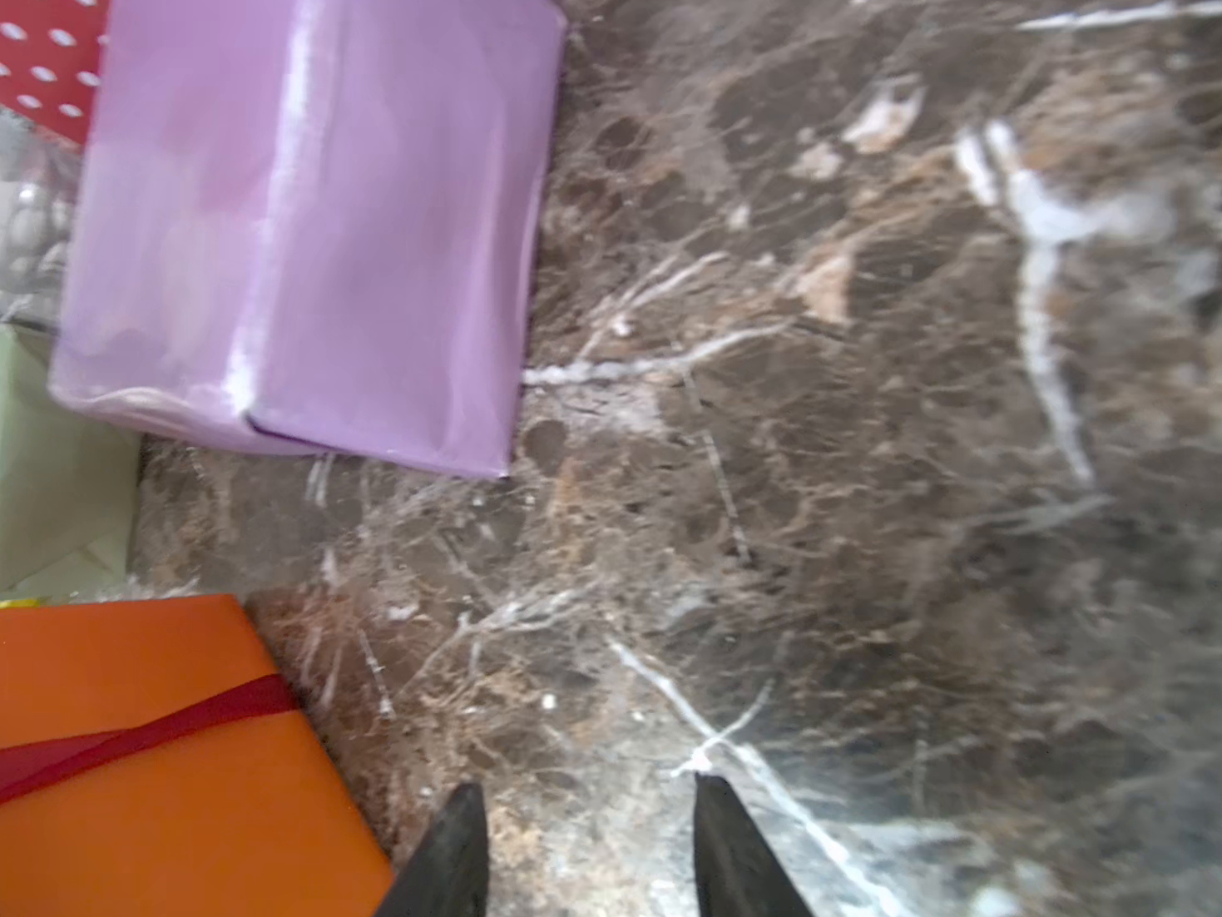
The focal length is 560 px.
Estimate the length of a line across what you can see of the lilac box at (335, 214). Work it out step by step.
Physical span ~ 14.4 cm
Edges: (83, 183), (533, 240)
Span in pixels = sqrt((533 - 83)**2 + (240 - 183)**2) = 454 px
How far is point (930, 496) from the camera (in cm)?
11.5
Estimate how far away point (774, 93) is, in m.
0.14
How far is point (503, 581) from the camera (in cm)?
17.5
